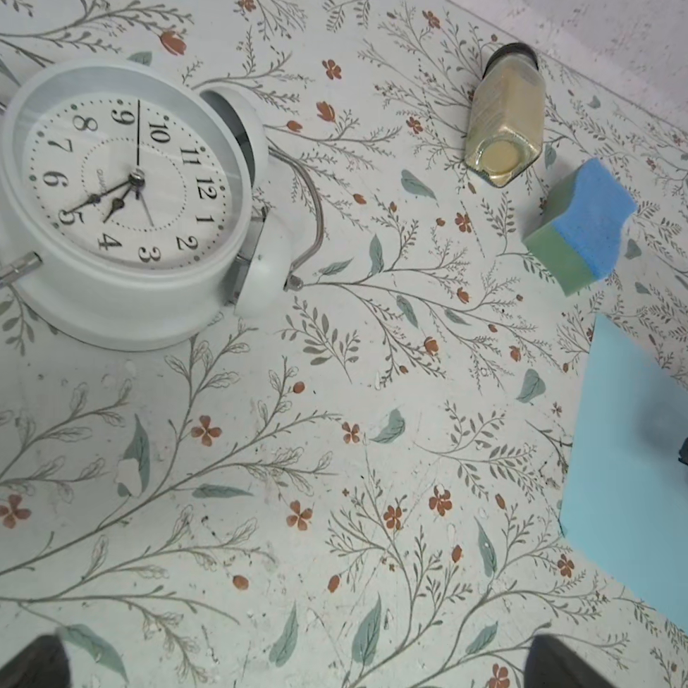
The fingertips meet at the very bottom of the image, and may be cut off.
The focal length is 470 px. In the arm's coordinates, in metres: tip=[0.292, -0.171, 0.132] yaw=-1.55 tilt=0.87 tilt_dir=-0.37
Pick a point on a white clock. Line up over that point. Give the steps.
White clock: pixel (127, 201)
Going straight down, the gripper lands at: (168, 609)
Error right in the picture ≈ -0.037 m
Error up in the picture ≈ 0.156 m
Picture right, in the arm's axes = (cos(yaw), sin(yaw)) = (cos(-1.55), sin(-1.55)) = (0.021, -1.000)
Picture up, in the arm's axes = (-sin(yaw), cos(yaw)) = (1.000, 0.021)
Move = error right · picture right + error up · picture up = -0.037 · (0.021, -1.000) + 0.156 · (1.000, 0.021) = (0.155, 0.040) m
New position = tip + move = (0.292, -0.171) + (0.155, 0.040) = (0.447, -0.131) m
Distance to move = √(0.155² + 0.040²) = 0.160 m
Lined up already (within 0.02 m)? 0.160 ≥ 0.02, so no
